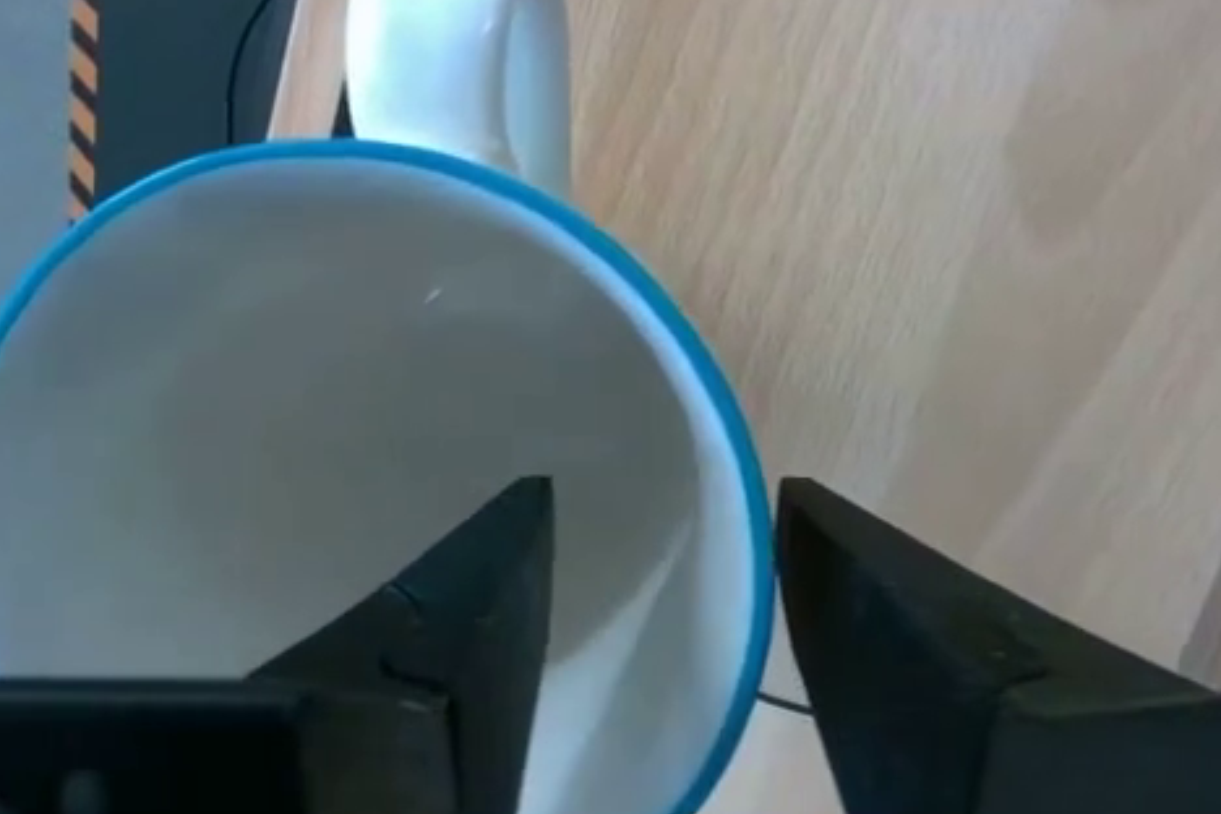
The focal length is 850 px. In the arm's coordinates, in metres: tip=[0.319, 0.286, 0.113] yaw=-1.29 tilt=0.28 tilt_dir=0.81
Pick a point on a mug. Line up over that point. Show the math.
Mug: pixel (262, 322)
Going straight down, the gripper lands at: (699, 423)
Offset right in the image ≈ -0.053 m
Offset up in the image ≈ 0.026 m
Image right, in the arm's axes = (cos(yaw), sin(yaw)) = (cos(-1.29), sin(-1.29)) = (0.277, -0.961)
Image up, in the arm's axes = (-sin(yaw), cos(yaw)) = (0.961, 0.277)
Move = offset right × image right + offset up × image up = -0.053 × (0.277, -0.961) + 0.026 × (0.961, 0.277) = (0.010, 0.058) m
New position = tip + move = (0.319, 0.286) + (0.010, 0.058) = (0.329, 0.344) m
Distance to move = √(0.010² + 0.058²) = 0.059 m
Already lined up (within 0.02 m)? 0.059 ≥ 0.02, so no
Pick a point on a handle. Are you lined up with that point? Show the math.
Handle: pixel (457, 58)
Going straight down, the gripper lands at: (699, 423)
Offset right in the image ≈ -0.022 m
Offset up in the image ≈ 0.054 m
Image right, in the arm's axes = (cos(yaw), sin(yaw)) = (cos(-1.29), sin(-1.29)) = (0.277, -0.961)
Image up, in the arm's axes = (-sin(yaw), cos(yaw)) = (0.961, 0.277)
Move = offset right × image right + offset up × image up = -0.022 × (0.277, -0.961) + 0.054 × (0.961, 0.277) = (0.046, 0.036) m
New position = tip + move = (0.319, 0.286) + (0.046, 0.036) = (0.365, 0.322) m
Distance to move = √(0.046² + 0.036²) = 0.058 m
Lined up (within 0.02 m)? 0.058 ≥ 0.02, so no
